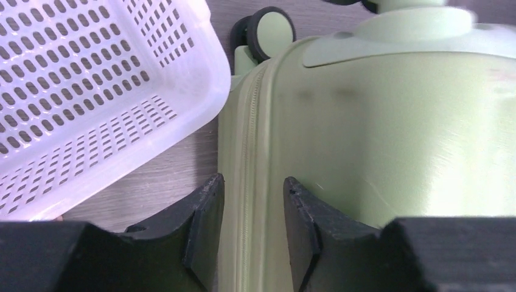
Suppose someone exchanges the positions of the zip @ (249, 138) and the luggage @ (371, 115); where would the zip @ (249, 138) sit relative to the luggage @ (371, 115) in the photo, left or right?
right
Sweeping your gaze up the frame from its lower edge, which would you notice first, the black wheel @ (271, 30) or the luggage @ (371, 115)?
the luggage
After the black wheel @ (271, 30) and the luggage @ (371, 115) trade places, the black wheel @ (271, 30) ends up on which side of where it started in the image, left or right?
right
